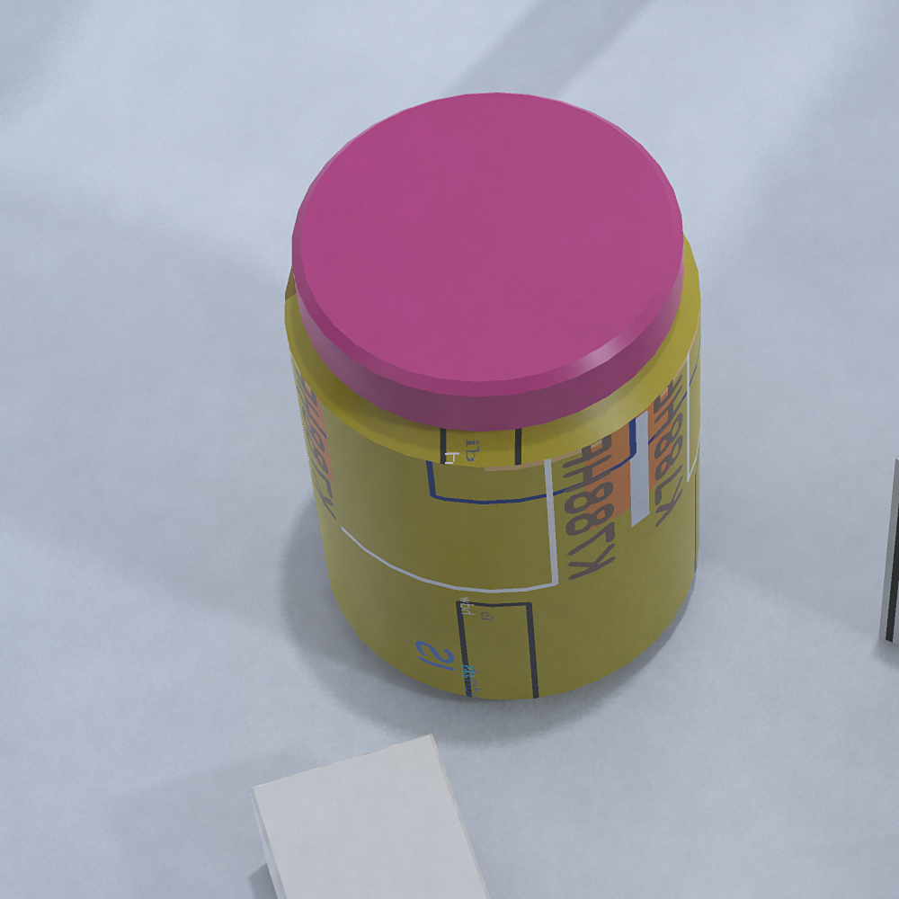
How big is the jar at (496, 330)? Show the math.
True size ≈ 13.0 cm
Endpoints: (456, 95), (559, 692)
Apparent size = sqrt((559 - 456)^2 + (692 - 95)^2) = 606 px
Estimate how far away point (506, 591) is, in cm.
62.0
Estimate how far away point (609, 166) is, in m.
0.600
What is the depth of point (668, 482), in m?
0.619
